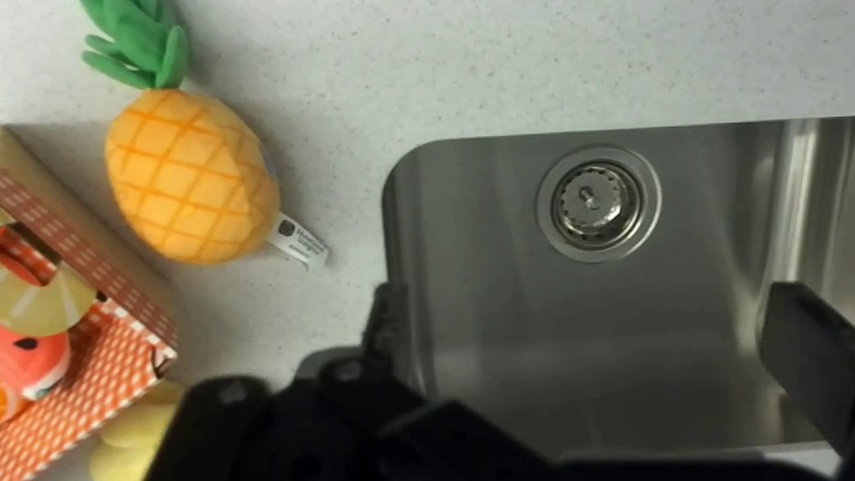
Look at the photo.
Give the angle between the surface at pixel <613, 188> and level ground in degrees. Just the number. 1
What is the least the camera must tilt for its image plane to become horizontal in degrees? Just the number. 21
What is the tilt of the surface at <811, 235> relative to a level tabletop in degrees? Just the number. 11
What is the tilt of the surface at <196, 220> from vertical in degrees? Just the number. 86
